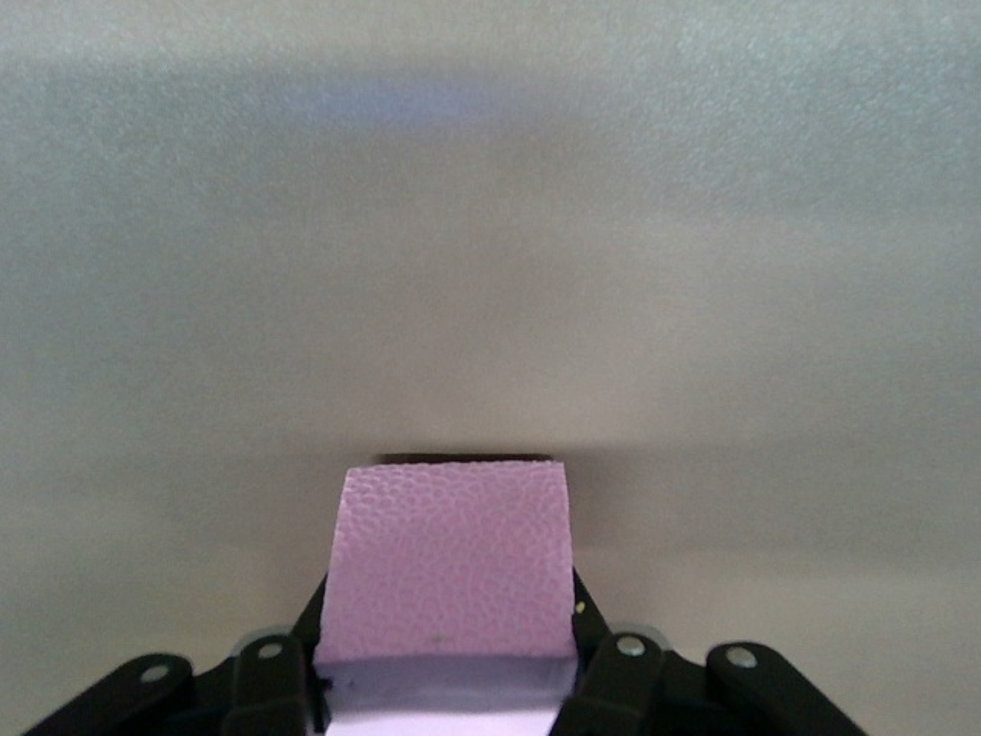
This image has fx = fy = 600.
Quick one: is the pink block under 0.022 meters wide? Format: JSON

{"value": false}

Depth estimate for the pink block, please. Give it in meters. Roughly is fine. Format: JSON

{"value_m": 0.13}

